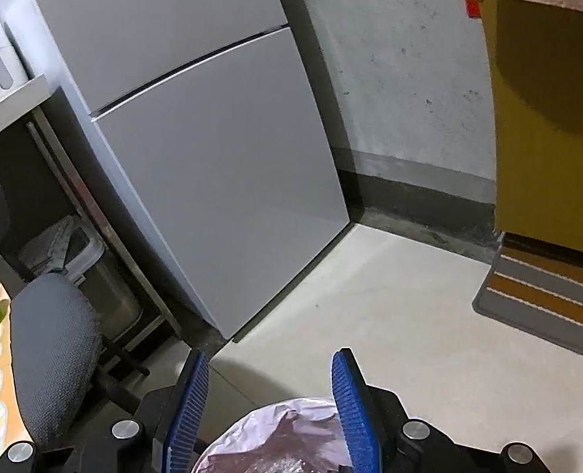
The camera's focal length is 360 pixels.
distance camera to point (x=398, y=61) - 28.9 inches
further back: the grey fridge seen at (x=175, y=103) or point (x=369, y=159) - Point (x=369, y=159)
